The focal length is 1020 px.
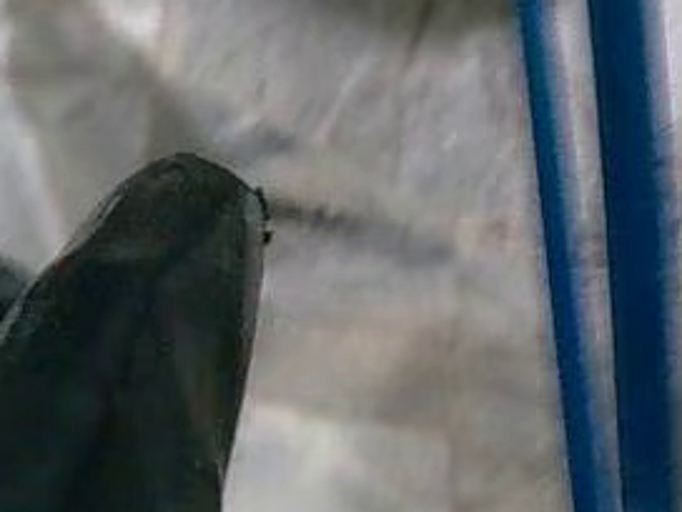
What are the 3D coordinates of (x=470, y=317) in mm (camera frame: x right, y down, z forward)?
(107, 50, 849)

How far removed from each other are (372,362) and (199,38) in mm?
290

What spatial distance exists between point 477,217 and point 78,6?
1.160ft

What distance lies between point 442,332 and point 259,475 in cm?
17.9

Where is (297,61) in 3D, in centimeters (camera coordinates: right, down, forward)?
(-3.5, -15.7, 83.0)

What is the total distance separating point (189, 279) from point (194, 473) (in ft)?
0.05

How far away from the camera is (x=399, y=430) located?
83.8 centimetres

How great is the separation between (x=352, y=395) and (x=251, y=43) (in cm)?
29.0

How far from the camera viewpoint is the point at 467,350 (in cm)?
84.8

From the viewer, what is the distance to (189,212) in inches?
3.34

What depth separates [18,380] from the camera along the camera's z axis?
66 mm

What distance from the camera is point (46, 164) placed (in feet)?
2.60

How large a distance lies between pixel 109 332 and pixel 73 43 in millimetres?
771

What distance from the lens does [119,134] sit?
803mm

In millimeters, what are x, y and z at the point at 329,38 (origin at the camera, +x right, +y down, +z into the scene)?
(-9, -178, 836)

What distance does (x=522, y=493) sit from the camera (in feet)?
2.80

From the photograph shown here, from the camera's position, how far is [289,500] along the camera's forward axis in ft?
2.70

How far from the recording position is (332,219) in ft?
2.73
